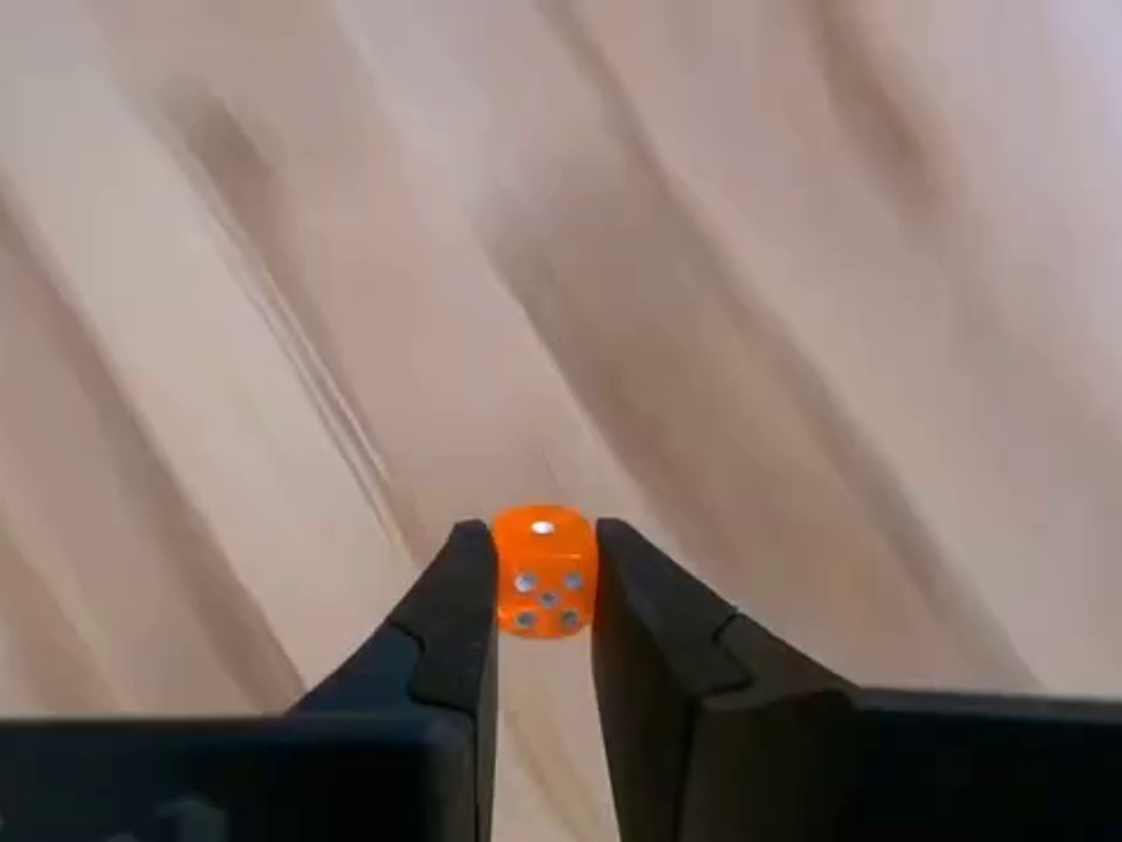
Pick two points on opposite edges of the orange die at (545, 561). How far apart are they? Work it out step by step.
Real size ≈ 1.7 cm
Edge pixels: (545, 506), (545, 637)
Size in the image = 637 - 506 = 131 px
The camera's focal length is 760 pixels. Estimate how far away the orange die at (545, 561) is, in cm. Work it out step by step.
Distance = focal length * real size / size in the image = 760 * 1.7 / 131 = 9.9 cm
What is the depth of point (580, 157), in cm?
16.2
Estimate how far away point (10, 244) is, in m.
0.183
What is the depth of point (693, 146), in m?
0.158
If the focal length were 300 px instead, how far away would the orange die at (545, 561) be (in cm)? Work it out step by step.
Distance = focal length * real size / size in the image = 300 * 1.7 / 131 = 3.9 cm
